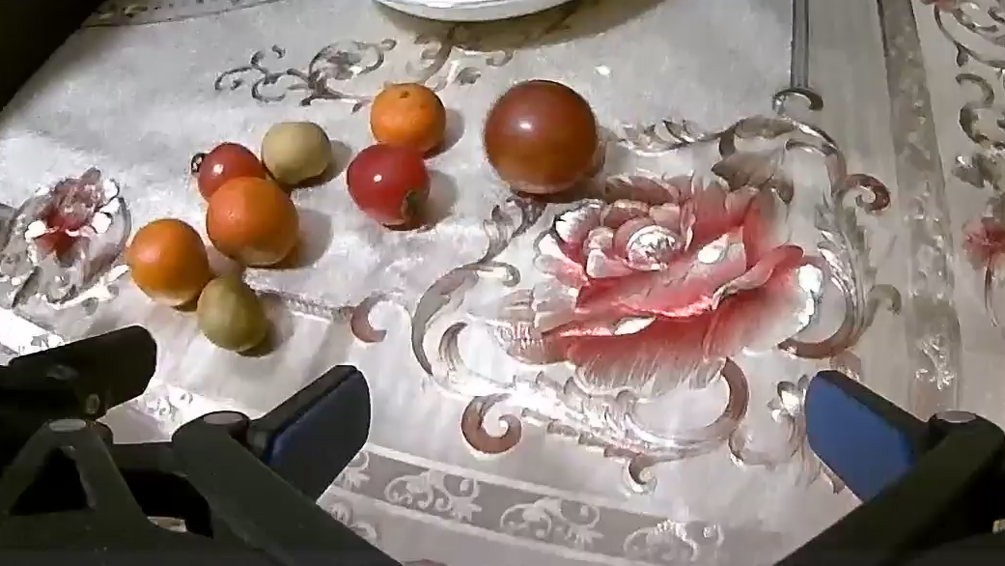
The dark tomato at (388, 179), the brownish-tan round fruit at (539, 135): which is bigger in real life?
=> The brownish-tan round fruit.
Going by the picture alone, is the dark tomato at (388, 179) up or down from the small olive-brown round fruit at (233, 318)? One word.
=> Up.
Which direction, right or left, would a robot push the dark tomato at (388, 179) to get it to the brownish-tan round fruit at (539, 135)?
=> Right.
